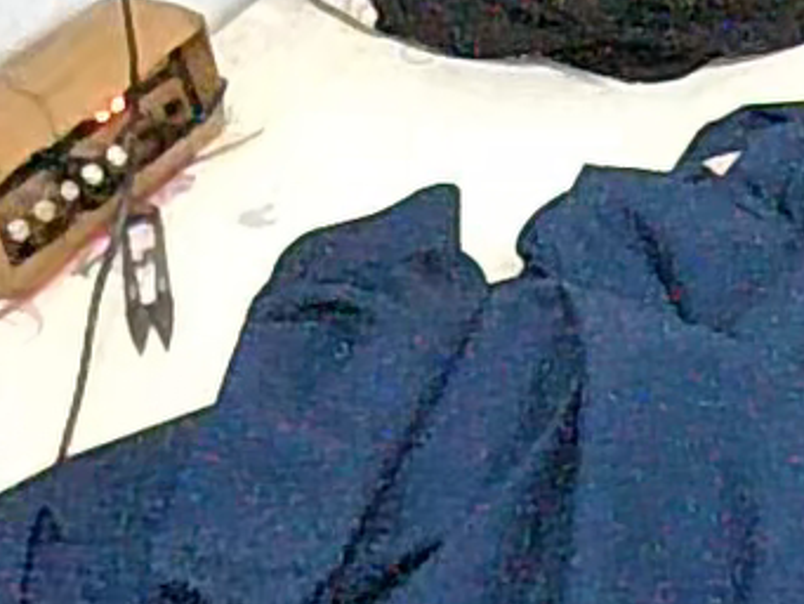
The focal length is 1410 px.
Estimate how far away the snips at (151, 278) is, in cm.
74.2
